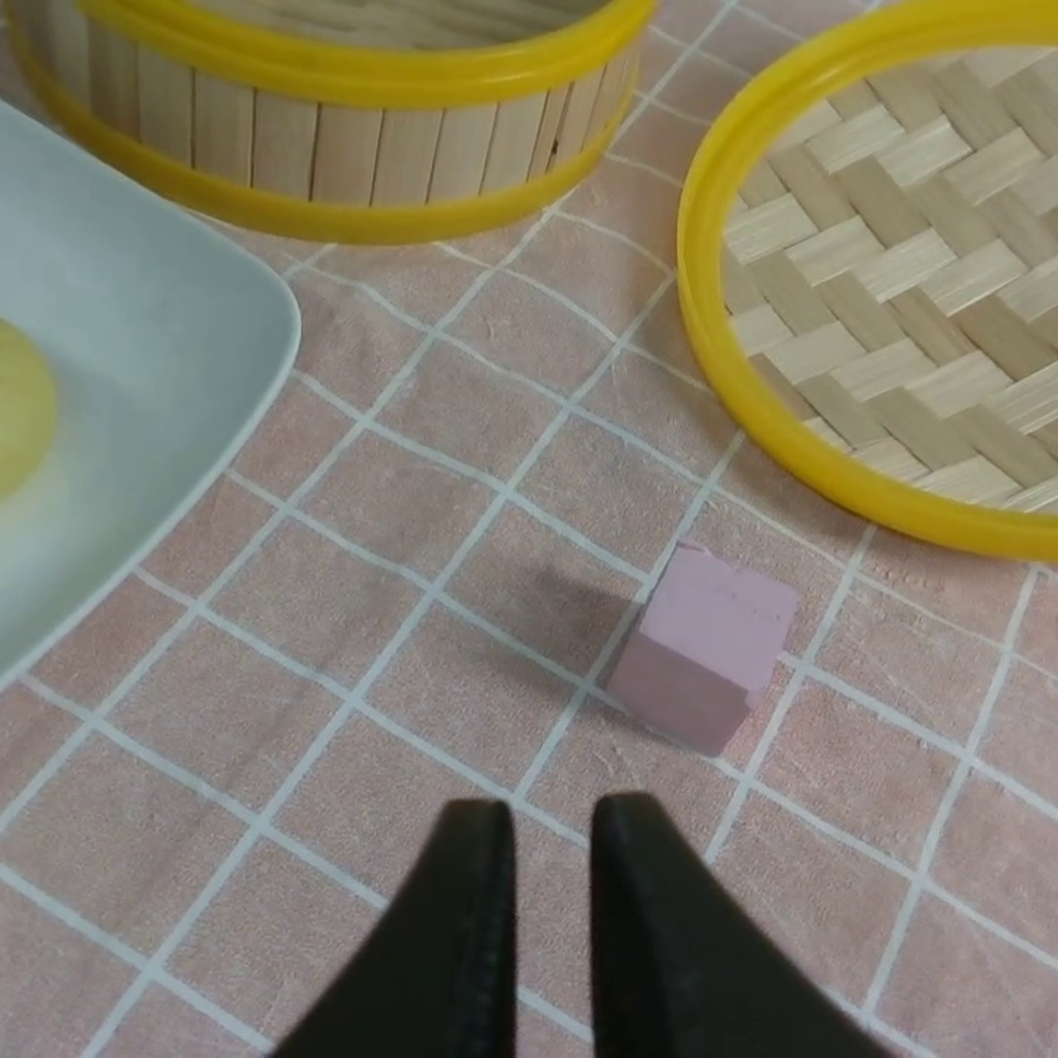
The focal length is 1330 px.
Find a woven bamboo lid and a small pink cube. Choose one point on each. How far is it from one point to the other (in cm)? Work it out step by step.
Woven bamboo lid: at (1044, 291), depth ≈ 44.1 cm
Small pink cube: at (697, 663), depth ≈ 32.1 cm
Offset across the image ≈ 17.4 cm
Depth offset = 44.1 - 32.1 = 12.0 cm
Straight-line distance = √(offset across the image² + depth offset²) = √(17.4² + 12.0²) = 21.1 cm
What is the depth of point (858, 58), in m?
0.48
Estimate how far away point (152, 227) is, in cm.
39.5
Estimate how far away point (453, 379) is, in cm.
40.4
